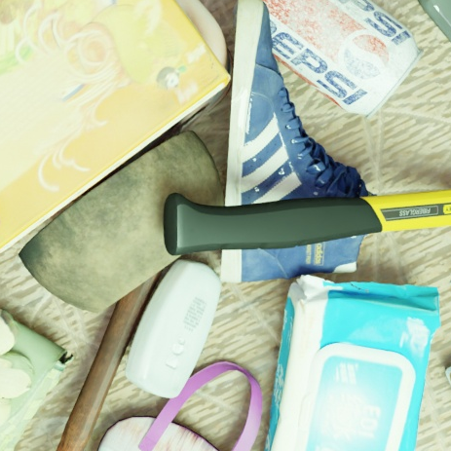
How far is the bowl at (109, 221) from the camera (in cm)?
66.9
